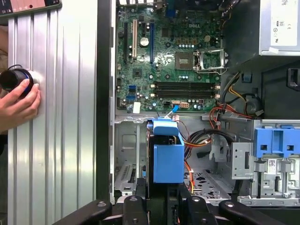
Operator: which of the disk at (168, 157) and the spot at (278, 215) does the camera see from farther away
Robot: spot at (278, 215)
Operator: What distance is the spot at (208, 51) from the camera at? (Unit: centimeters)
Robot: 42.1
Operator: hey which is further back, the spot at (244, 194) or the spot at (162, 44)
Robot: spot at (162, 44)
